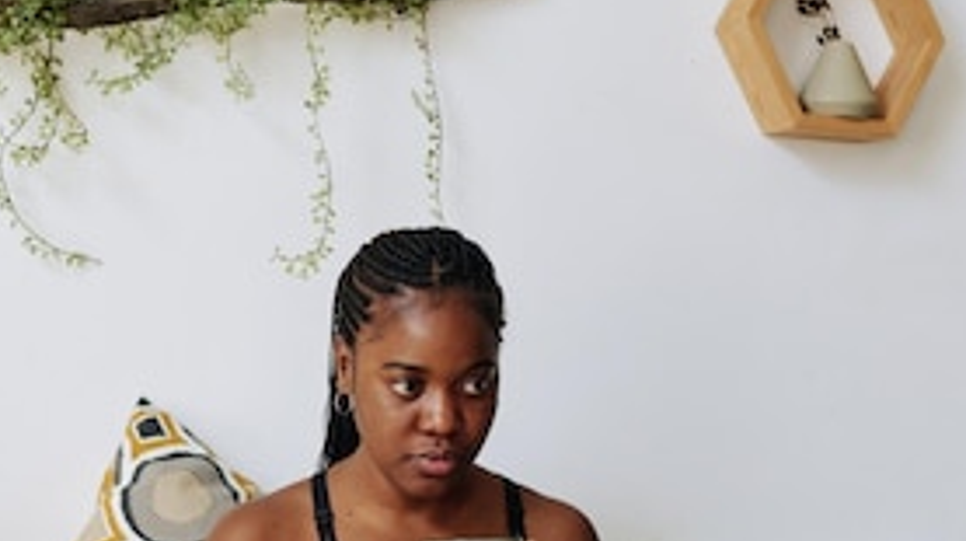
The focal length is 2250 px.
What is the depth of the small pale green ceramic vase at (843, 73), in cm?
313.5
